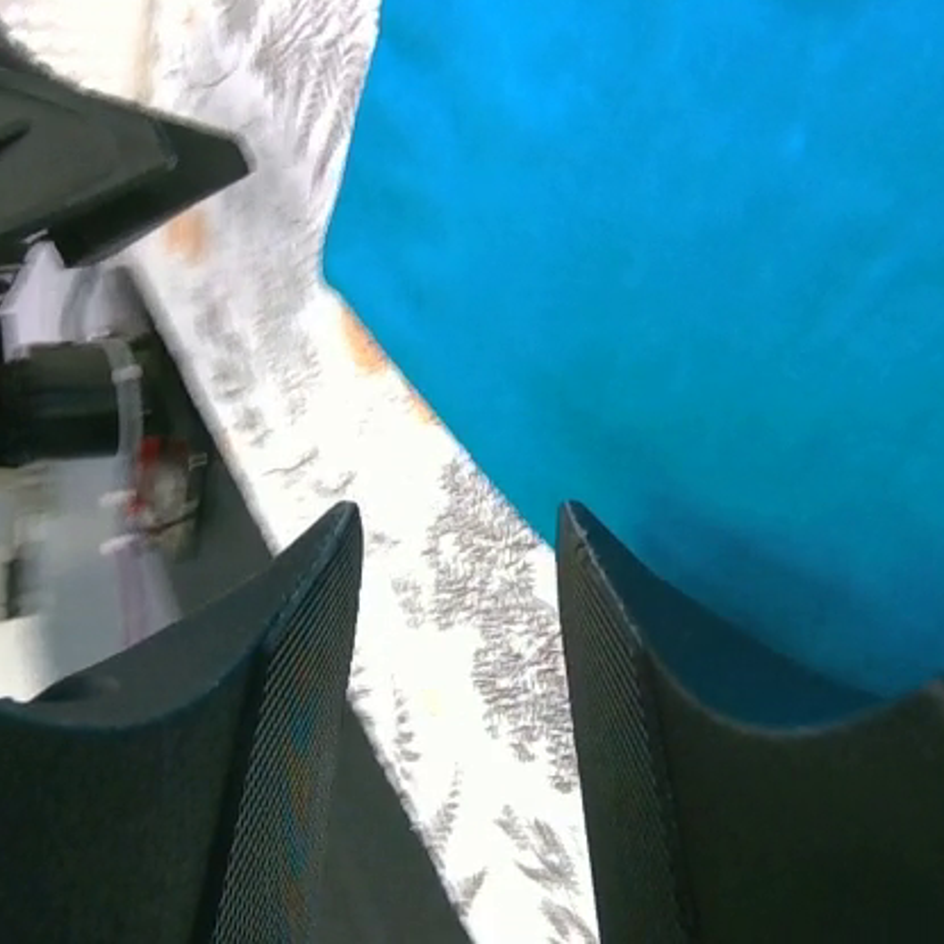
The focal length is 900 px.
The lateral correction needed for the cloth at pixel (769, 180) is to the right.
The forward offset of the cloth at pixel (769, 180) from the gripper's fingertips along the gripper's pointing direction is 1.3 inches.
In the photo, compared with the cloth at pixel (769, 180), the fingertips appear lower.
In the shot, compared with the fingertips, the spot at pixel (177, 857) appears lower.
